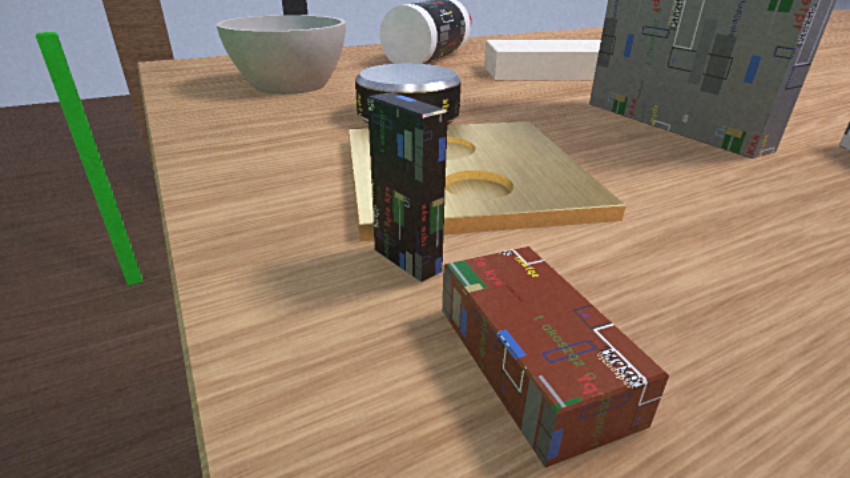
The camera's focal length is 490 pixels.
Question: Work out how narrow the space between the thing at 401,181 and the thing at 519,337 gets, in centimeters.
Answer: 2.0 centimeters.

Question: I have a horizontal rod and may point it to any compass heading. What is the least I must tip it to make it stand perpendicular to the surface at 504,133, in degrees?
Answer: 90°.

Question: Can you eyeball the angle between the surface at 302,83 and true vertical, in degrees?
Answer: 34°.

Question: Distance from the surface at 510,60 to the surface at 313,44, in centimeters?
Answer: 20.6 centimeters.

